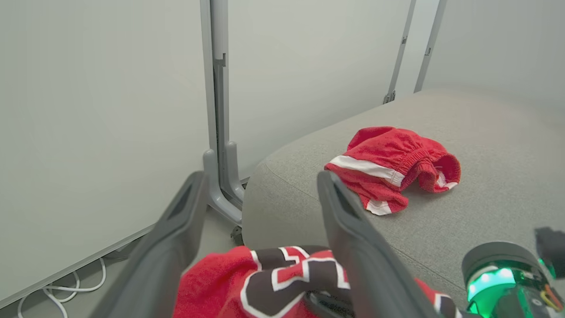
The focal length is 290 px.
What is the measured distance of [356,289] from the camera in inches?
2.73

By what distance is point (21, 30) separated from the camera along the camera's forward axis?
0.43 m

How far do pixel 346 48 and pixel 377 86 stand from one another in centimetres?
38.2

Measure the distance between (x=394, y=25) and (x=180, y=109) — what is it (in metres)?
1.05

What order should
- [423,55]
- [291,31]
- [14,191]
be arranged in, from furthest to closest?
[423,55] > [291,31] > [14,191]

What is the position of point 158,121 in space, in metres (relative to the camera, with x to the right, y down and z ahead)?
(-0.294, -0.090, 0.668)

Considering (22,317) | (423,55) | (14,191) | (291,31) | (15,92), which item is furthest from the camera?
(423,55)

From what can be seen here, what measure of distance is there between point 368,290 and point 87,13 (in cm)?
63.1

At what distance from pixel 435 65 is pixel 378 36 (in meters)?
0.32

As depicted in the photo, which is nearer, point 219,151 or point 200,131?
point 200,131

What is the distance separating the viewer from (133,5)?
537 millimetres

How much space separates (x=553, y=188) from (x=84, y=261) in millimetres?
989

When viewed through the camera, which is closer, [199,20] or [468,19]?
[199,20]

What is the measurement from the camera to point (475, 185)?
0.50 m

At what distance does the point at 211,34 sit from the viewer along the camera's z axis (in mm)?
689

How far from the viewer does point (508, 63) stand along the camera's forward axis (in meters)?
1.09

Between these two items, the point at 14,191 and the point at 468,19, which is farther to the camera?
the point at 468,19

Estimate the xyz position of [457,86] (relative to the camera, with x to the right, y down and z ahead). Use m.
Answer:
(0.720, -0.301, 1.200)

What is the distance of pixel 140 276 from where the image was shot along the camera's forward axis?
65mm

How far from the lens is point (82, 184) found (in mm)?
592

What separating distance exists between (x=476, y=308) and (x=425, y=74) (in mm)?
1424

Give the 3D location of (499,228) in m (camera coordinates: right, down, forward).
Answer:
(0.312, 0.100, 0.416)

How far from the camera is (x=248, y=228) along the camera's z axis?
0.63 metres
